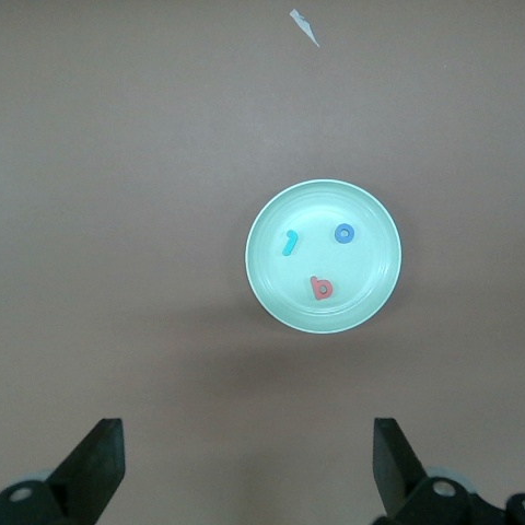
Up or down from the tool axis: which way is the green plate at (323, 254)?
up
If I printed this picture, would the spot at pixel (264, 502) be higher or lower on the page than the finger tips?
lower
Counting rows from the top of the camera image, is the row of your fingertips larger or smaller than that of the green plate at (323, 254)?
larger
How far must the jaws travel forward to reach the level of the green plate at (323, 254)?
~0.397 meters
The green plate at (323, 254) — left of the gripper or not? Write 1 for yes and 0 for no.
0
